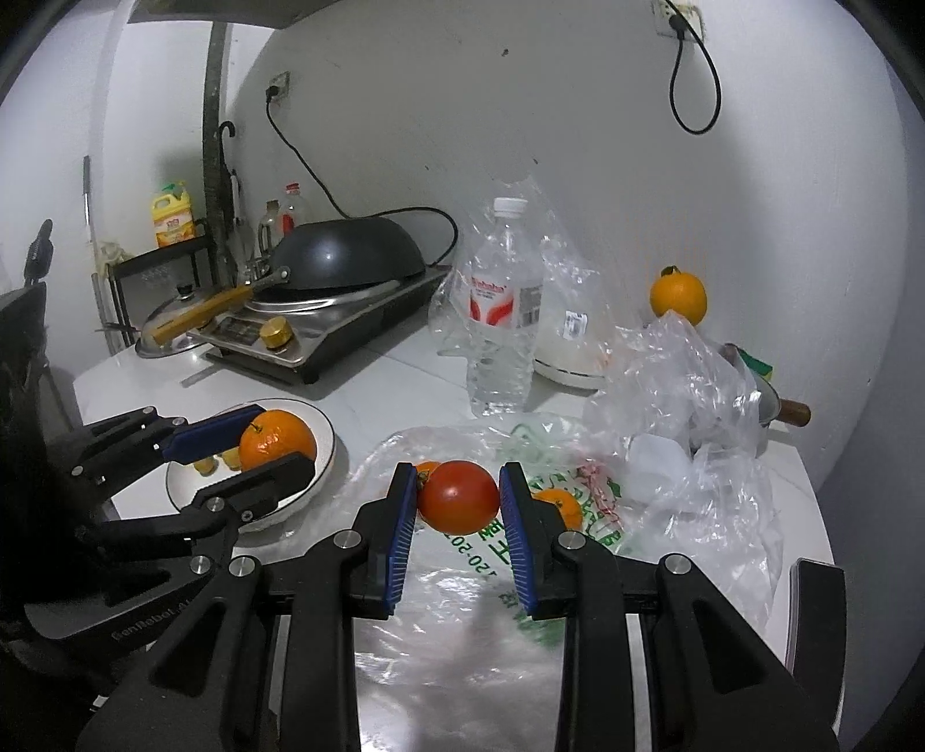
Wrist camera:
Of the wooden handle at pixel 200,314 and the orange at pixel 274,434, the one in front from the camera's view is the orange.
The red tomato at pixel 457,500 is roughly 2.6cm across.
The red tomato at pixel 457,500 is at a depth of 11.0cm.
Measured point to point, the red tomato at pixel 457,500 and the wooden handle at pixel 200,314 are 50.0cm apart.
